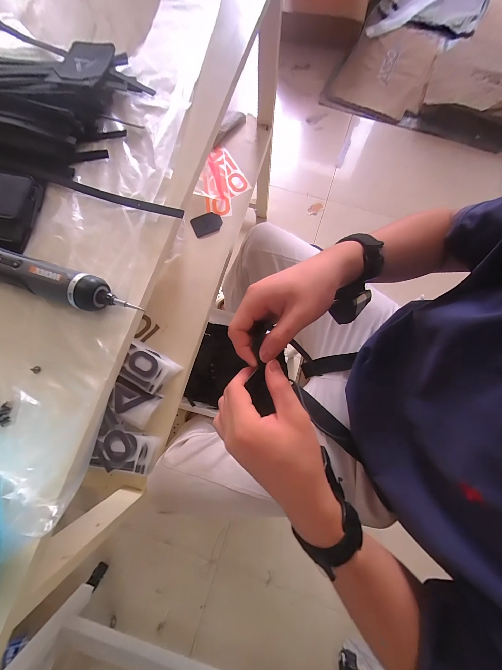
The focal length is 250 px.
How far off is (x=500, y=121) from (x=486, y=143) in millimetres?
93

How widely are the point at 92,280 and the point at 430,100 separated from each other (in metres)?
1.81

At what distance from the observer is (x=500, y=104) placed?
3.745ft

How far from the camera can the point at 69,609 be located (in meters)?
0.73

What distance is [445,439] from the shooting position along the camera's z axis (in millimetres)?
247

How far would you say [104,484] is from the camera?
55.2cm

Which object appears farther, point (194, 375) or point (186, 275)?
point (194, 375)

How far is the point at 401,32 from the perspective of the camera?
1322mm

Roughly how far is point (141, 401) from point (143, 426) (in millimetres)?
57

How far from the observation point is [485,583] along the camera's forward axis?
18.6 centimetres

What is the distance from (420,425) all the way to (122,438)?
568mm

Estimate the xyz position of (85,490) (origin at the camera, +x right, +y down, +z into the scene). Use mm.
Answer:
(-352, 332, 537)

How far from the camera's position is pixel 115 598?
0.83 metres

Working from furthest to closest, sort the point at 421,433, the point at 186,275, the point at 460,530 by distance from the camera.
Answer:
the point at 186,275
the point at 421,433
the point at 460,530

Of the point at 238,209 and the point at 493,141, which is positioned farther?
the point at 493,141

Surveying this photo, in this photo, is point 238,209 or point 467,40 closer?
point 238,209

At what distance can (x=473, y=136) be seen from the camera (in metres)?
1.21

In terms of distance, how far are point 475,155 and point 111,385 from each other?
6.215 feet

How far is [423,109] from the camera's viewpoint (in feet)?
4.12

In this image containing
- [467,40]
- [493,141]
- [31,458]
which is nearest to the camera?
[31,458]

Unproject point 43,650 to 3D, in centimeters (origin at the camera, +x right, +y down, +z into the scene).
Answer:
(-50.4, 76.3, 60.9)

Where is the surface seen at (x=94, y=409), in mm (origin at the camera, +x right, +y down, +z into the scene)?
(-159, 76, 255)

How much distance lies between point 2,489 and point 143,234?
0.938ft
